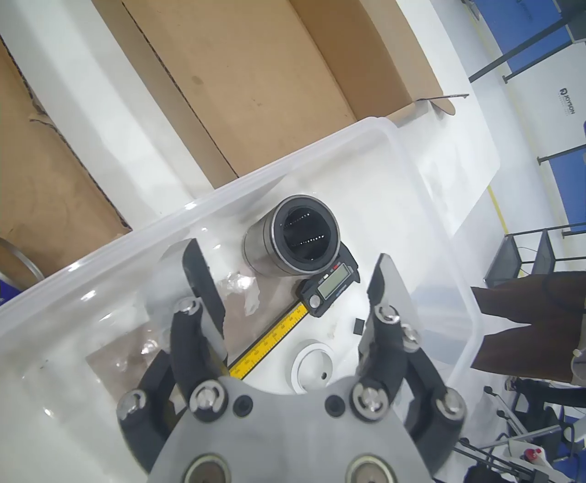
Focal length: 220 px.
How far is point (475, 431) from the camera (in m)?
1.57
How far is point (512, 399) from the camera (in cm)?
186.5
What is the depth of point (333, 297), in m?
0.21
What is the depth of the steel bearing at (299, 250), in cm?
13.9
